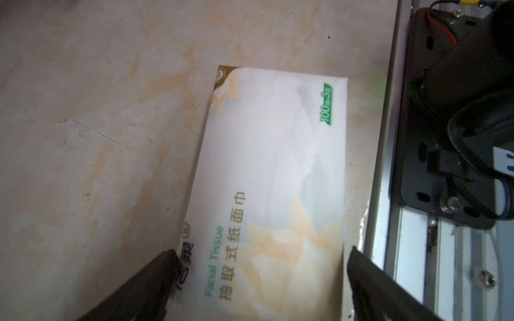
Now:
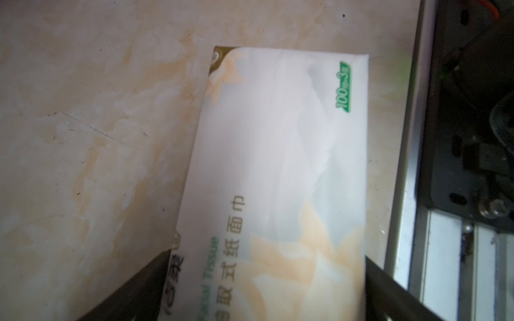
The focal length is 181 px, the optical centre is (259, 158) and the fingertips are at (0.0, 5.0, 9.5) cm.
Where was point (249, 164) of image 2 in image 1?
[248, 166]
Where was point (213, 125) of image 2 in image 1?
[217, 134]
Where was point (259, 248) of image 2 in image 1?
[257, 234]
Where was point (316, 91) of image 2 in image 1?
[304, 108]
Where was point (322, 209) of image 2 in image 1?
[308, 203]
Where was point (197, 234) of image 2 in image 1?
[205, 223]
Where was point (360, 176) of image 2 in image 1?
[337, 176]
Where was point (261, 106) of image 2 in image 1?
[258, 118]
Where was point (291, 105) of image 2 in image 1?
[284, 118]
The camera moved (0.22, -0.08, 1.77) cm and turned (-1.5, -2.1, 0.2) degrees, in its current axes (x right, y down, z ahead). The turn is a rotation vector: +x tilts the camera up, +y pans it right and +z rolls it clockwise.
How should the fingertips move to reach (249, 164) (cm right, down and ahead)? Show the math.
In image 1: (248, 166)
Lens distortion: small
Corrected for the turn = (248, 166) rotated by (1.5, 2.1, -0.2) degrees = (255, 161)
Shift in x = 255 − 249 = 6 px, too small to triangulate
Depth by eye ≈ 8.2 cm
Right of the camera = (x − centre x) × depth ÷ focal length = (249 − 259) × 8.2 ÷ 181 = -0.5 cm
Down from the camera = (y − centre y) × depth ÷ focal length = (164 − 158) × 8.2 ÷ 181 = 0.3 cm
From the fingertips = (right, down, depth) − fingertips = (-0.5, 0.3, 8.2) − (0.0, 5.0, 9.5) = (-0.5, -4.7, -1.3) cm
Would closing now pinch that exact spot? no
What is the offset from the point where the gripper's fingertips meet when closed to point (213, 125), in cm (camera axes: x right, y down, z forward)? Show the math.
In image 1: (217, 134)
Lens distortion: small
Corrected for the turn = (217, 134) rotated by (1.5, 2.1, -0.2) degrees = (224, 130)
Shift in x = 224 − 213 = 11 px
Pixels from centre = 224 − 259 = -35 px
Depth = (focal length × move right − pixels from centre × move ahead) ÷ shift = (181 × 0.22 − (-35) × 1.77) ÷ 11 = (39.82 − (-61.95)) ÷ 11 = 101.77 ÷ 11 = 9.3 cm
Right of the camera = (x − centre x) × depth ÷ focal length = (213 − 259) × 9.3 ÷ 181 = -2.4 cm
Down from the camera = (y − centre y) × depth ÷ focal length = (125 − 158) × 9.3 ÷ 181 = -1.7 cm
From the fingertips = (right, down, depth) − fingertips = (-2.4, -1.7, 9.3) − (0.0, 5.0, 9.5) = (-2.4, -6.7, -0.2) cm
Would closing now pinch that exact spot? no
